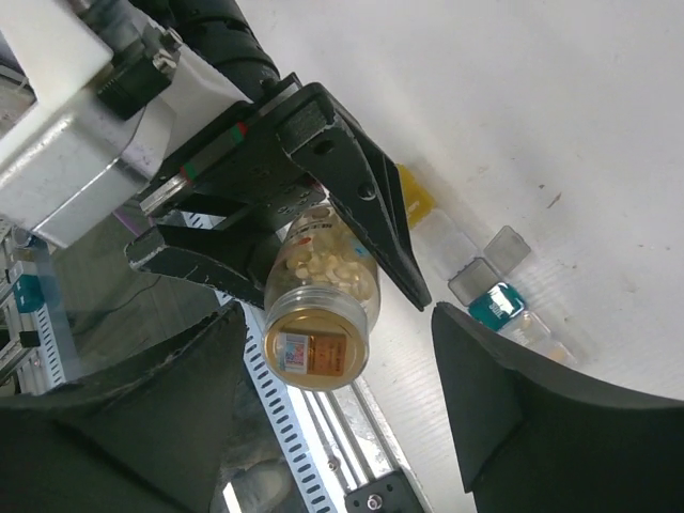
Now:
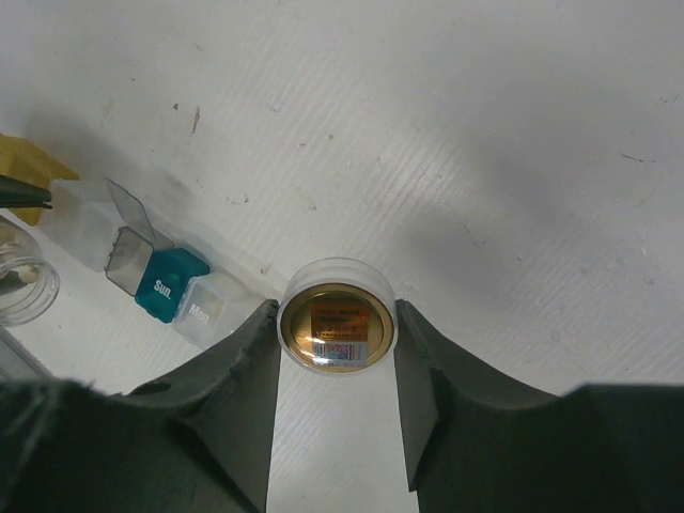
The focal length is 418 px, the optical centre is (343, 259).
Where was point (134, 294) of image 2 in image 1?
[466, 305]
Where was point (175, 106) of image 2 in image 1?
[541, 186]
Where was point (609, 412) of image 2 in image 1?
on the gripper
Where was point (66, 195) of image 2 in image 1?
[440, 220]
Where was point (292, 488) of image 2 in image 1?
hidden
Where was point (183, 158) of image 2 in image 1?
[532, 222]
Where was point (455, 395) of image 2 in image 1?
on the gripper
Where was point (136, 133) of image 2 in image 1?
[499, 193]
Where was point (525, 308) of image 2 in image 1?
out of view
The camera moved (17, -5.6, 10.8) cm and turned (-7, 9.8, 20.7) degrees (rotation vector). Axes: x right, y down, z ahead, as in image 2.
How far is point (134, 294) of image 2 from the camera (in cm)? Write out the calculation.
Same point in image 1: (466, 305)
Lens distortion: small
Corrected for the turn = (466, 305) rotated by (7, -9.8, -20.7) degrees = (392, 222)
Parallax in x = 392 - 134 = 258 px
Pixels from centre = 392 - 343 = 49 px
Depth = (focal length * move right - pixels from centre * move ahead) / parallax = (418 * 17 - 49 * 10.8) / 258 = (7106 - 529.2) / 258 = 6576.8 / 258 = 25.5 cm
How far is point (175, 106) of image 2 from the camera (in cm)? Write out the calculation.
Same point in image 1: (541, 186)
Lens distortion: small
Corrected for the turn = (541, 186) rotated by (7, -9.8, -20.7) degrees = (420, 86)
Parallax in x = 420 - 175 = 245 px
Pixels from centre = 420 - 343 = 77 px
Depth = (focal length * move right - pixels from centre * move ahead) / parallax = (418 * 17 - 77 * 10.8) / 245 = (7106 - 831.6) / 245 = 6274.4 / 245 = 25.6 cm
